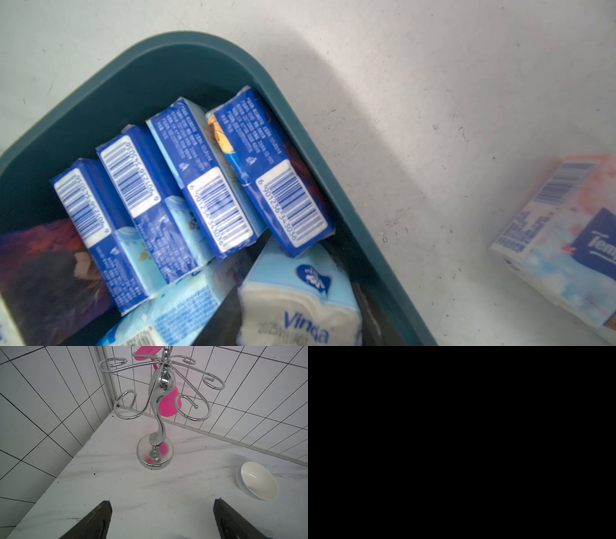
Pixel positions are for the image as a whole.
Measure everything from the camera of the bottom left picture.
How far to go forward till I'm level with the chrome stand at column 156, row 413 (centimetres)?
Answer:
22
how much do we translate the arm in the plane perpendicular to the gripper's axis to target the chrome stand at column 156, row 413
Report lengths in centimetres.
Answer:
left 0, then up 3
